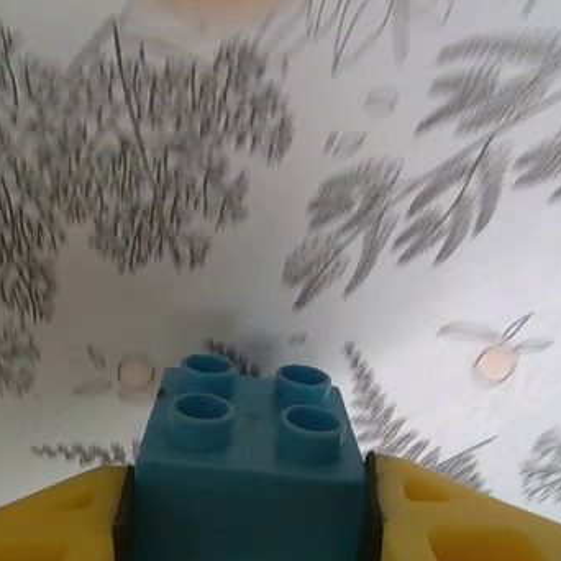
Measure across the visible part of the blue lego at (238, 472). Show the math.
True size ≈ 3.0 cm
Opposite edges: (137, 461), (363, 487)
Size in the image = √((363 - 137)² + (487 - 461)²) = 227 px
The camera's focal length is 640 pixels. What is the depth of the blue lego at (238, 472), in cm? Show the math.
Distance from the camera = focal length × true size / size in the image = 640 × 3.0 / 227 = 8.5 cm
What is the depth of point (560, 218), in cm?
12.5
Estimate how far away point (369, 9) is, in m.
0.12
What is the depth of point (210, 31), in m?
0.12
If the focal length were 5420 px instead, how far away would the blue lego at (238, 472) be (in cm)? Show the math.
Distance from the camera = focal length × true size / size in the image = 5420 × 3.0 / 227 = 71.6 cm
